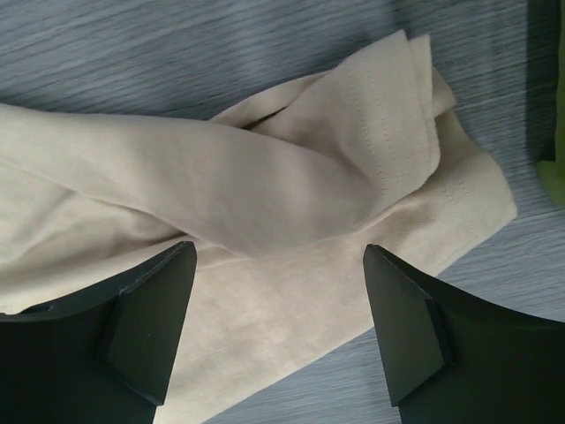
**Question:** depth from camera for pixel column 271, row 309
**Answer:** 20.7 centimetres.

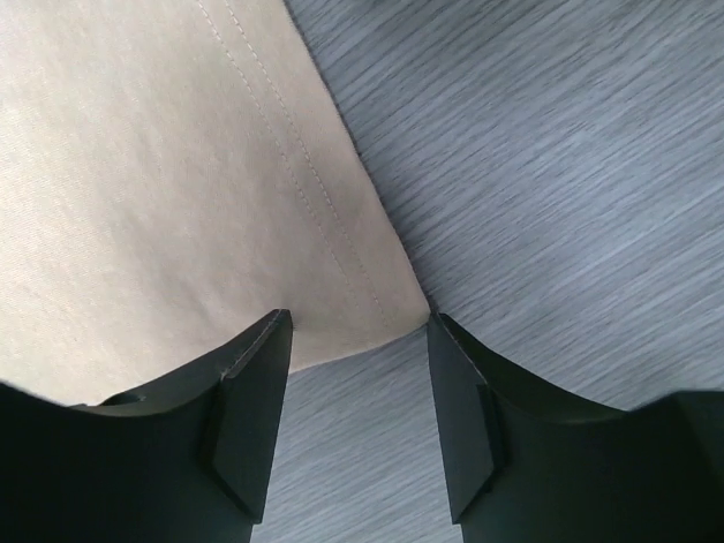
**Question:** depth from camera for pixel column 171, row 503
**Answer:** 6.3 centimetres.

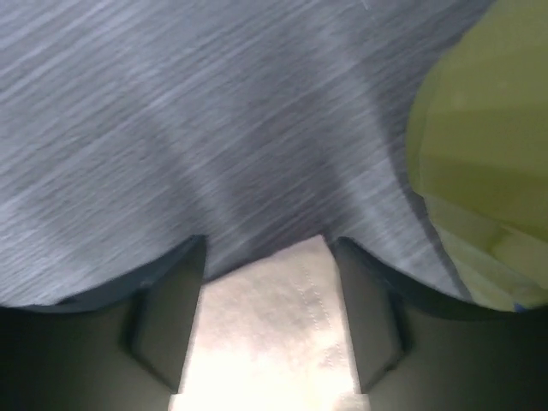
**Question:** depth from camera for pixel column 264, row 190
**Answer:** 15.1 centimetres.

